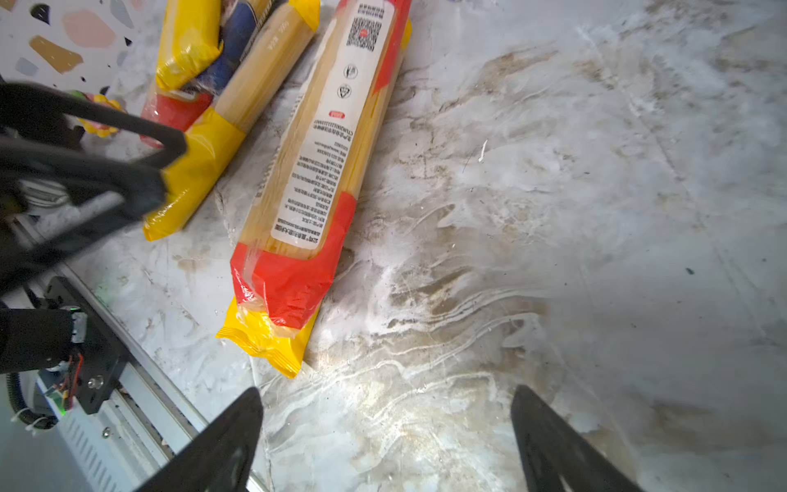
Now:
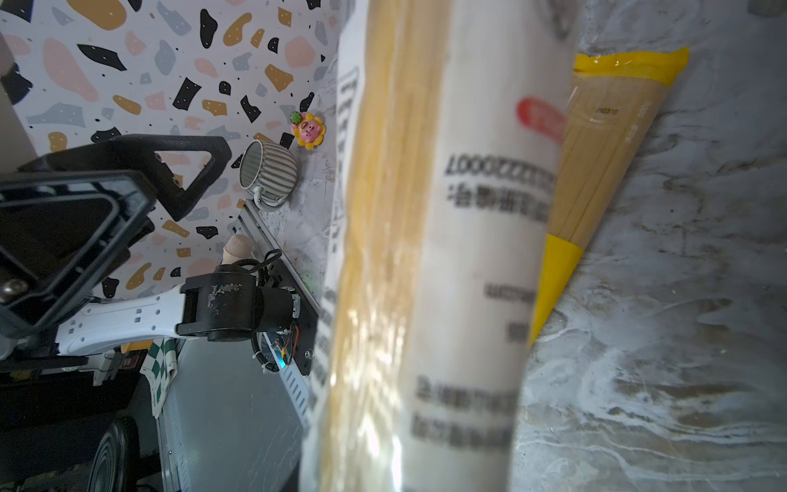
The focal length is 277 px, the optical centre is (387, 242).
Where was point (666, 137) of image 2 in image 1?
[408, 88]
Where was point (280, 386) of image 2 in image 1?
[59, 445]
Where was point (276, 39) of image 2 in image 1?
[44, 7]
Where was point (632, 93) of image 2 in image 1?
hidden
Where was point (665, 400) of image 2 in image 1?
[423, 299]
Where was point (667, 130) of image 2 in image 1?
[408, 84]
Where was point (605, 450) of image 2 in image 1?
[388, 362]
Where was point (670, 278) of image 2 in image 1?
[419, 197]
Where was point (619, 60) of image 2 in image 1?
hidden
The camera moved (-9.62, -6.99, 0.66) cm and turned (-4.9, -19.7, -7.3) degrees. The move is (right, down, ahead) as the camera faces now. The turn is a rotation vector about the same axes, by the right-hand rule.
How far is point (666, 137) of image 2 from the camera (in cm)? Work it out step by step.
Same point in image 1: (408, 88)
Lens distortion: small, but non-square pixels can throw off triangulation
Depth ~ 21.7 cm
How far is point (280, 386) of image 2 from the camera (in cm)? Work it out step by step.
Same point in image 1: (59, 445)
Lens distortion: small, but non-square pixels can throw off triangulation
Depth ~ 43.1 cm
